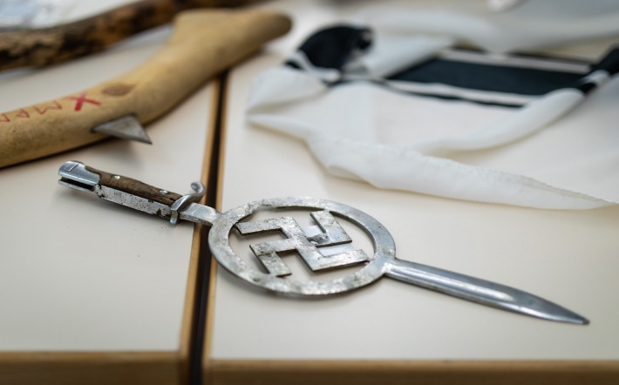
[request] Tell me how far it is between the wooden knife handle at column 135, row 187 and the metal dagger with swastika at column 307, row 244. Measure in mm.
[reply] ~166 mm
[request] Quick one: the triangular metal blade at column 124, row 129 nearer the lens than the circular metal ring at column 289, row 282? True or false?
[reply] False.
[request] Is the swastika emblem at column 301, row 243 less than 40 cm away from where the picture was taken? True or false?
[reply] False.
